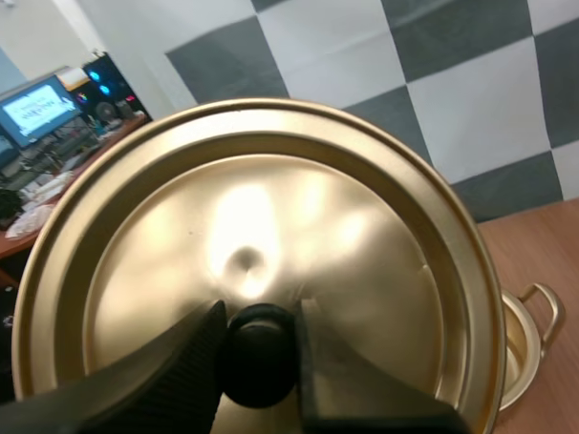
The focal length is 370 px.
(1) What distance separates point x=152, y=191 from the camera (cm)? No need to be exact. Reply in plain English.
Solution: Point x=152, y=191 has a depth from the camera of 15cm.
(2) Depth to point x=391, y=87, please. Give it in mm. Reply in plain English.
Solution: Point x=391, y=87 sits 505mm from the camera.
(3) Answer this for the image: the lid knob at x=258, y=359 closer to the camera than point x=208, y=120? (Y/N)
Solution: Y.
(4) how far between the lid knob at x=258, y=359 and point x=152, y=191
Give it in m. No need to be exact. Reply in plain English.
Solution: Taking depth into account, the lid knob at x=258, y=359 and point x=152, y=191 are 0.08m apart.
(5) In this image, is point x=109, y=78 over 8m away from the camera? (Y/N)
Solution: N.
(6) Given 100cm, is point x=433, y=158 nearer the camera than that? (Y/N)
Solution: Y.
